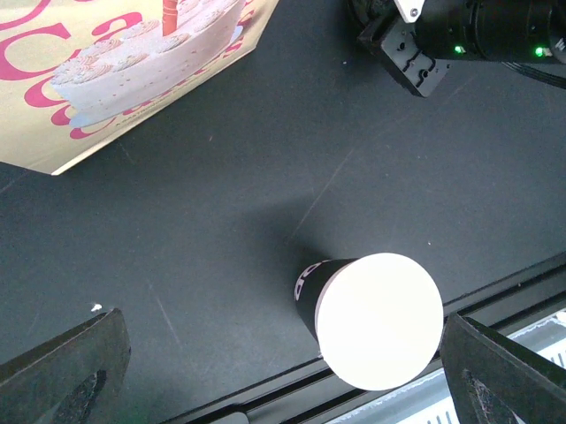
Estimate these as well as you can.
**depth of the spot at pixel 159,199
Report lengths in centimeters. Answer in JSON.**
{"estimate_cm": 29.8}

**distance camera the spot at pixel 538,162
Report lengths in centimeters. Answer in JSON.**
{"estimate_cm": 39.4}

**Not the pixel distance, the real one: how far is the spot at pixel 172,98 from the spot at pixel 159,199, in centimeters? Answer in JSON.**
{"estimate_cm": 8.5}

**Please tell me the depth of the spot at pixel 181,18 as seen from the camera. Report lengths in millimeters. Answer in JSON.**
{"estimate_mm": 149}

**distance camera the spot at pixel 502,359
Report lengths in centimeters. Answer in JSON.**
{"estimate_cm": 6.9}

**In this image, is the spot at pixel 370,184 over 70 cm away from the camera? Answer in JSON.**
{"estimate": false}

